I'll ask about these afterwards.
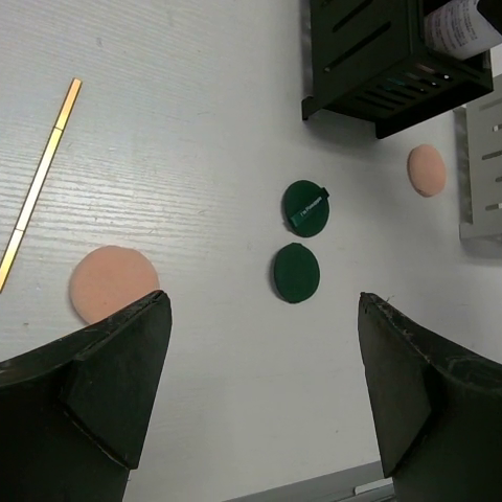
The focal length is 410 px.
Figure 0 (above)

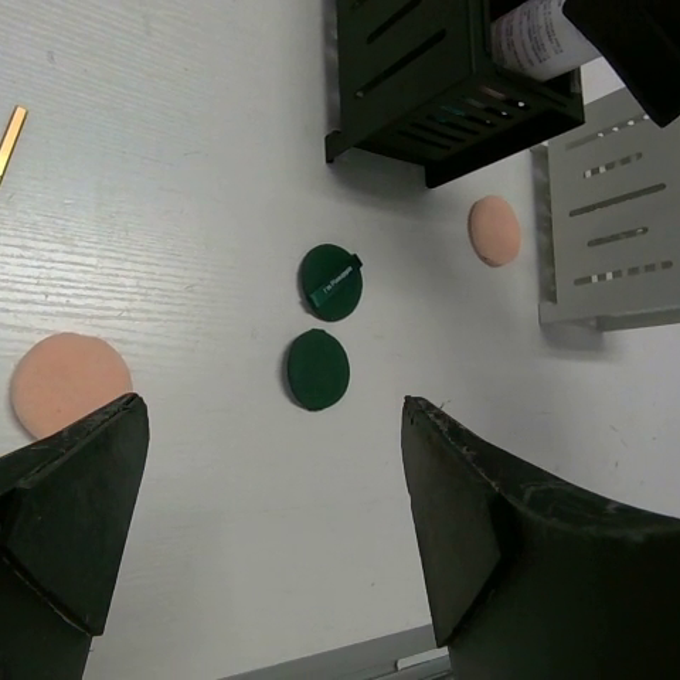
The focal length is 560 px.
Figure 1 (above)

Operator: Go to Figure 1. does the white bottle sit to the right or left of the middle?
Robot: Right
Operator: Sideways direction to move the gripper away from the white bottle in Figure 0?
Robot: Left
